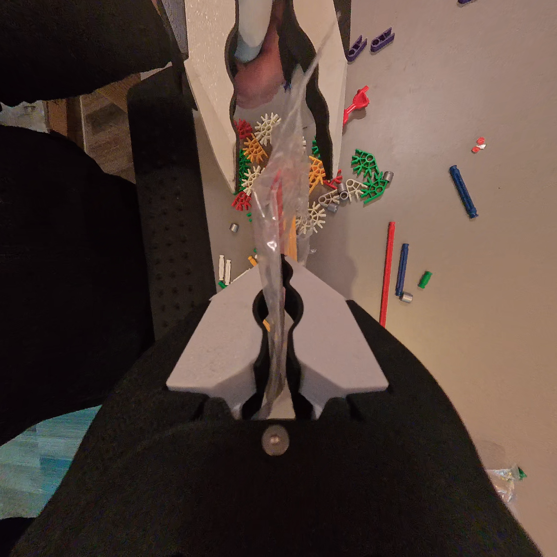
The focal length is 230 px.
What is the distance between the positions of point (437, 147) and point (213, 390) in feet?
0.99

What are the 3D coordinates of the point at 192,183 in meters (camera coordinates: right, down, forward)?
(-0.114, -0.126, 0.311)

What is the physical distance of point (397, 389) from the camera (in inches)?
2.50

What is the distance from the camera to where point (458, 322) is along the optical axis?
0.23m

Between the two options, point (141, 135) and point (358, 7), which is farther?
point (141, 135)

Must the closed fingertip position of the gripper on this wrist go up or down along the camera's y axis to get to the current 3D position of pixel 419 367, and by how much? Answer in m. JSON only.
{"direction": "down", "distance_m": 0.041}

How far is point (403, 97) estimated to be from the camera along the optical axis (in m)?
0.25

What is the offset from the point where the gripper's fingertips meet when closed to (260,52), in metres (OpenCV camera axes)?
(-0.013, -0.142, 0.011)

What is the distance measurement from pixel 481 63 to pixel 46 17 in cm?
39.5

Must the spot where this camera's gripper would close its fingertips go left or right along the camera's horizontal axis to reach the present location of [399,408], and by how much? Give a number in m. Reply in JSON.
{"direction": "right", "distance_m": 0.030}

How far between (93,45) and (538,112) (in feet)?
1.36

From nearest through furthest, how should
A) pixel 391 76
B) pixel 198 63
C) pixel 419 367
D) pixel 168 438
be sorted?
pixel 168 438, pixel 419 367, pixel 198 63, pixel 391 76

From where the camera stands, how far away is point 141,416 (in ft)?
0.19

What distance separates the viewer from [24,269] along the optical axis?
0.638 feet

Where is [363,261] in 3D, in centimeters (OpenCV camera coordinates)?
(9.5, -1.9, 26.0)

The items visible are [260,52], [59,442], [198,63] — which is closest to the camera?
[198,63]

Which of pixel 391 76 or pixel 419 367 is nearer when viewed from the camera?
pixel 419 367

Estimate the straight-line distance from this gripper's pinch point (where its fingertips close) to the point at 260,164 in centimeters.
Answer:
19.7

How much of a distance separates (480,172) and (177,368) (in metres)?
0.31

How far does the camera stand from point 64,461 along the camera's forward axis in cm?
180.9

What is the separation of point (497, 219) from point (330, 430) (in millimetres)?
278

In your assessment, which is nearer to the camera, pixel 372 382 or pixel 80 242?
pixel 372 382

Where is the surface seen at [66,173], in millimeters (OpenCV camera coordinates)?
(-229, -113, 253)

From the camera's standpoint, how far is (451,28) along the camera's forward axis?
0.23 m

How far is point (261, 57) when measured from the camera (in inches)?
6.48

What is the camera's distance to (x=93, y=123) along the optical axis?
168.2 cm

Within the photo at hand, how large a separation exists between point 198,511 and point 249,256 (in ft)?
0.89
